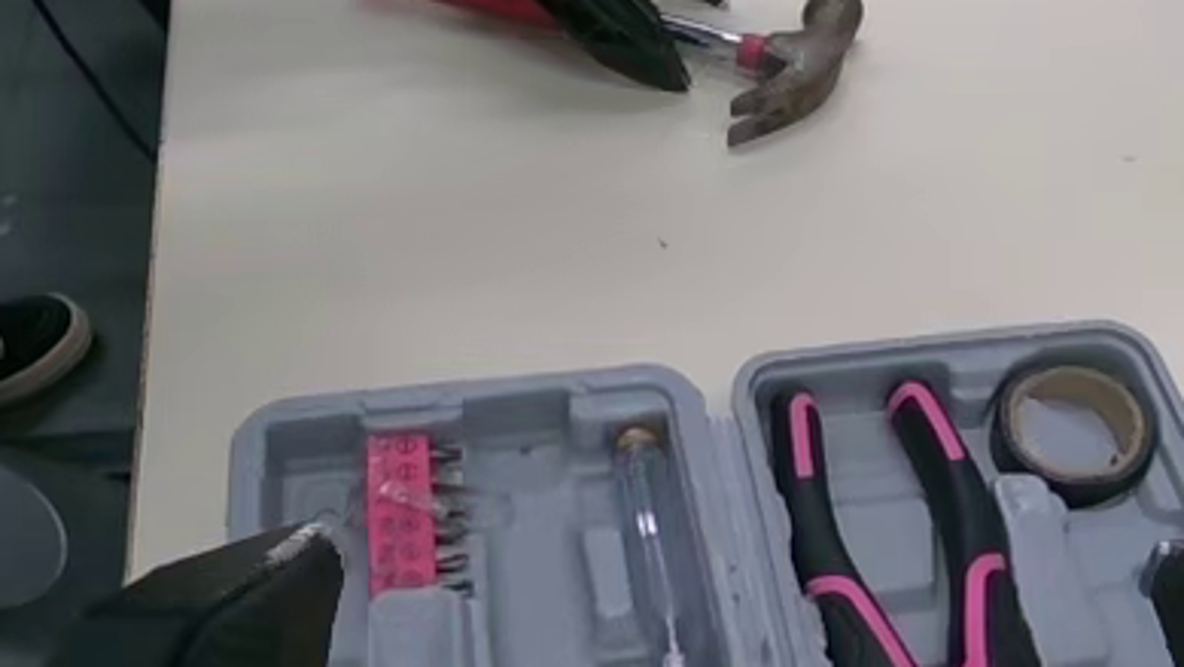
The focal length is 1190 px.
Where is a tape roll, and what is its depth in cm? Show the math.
Location: (1069, 385)
Edge pixels: (997, 393), (1147, 468)
Apparent span = √((1147 - 997)² + (468 - 393)²) = 168 px
Physical span ≈ 4.3 cm
Distance = focal length · physical span / apparent span = 1190 · 4.3 / 168 = 30.5 cm
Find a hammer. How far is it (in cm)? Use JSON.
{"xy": [798, 65], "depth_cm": 39.6}
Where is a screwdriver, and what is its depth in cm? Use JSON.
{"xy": [671, 598], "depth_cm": 29.1}
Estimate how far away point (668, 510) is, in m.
0.304
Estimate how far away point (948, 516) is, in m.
0.301
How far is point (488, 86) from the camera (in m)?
0.405
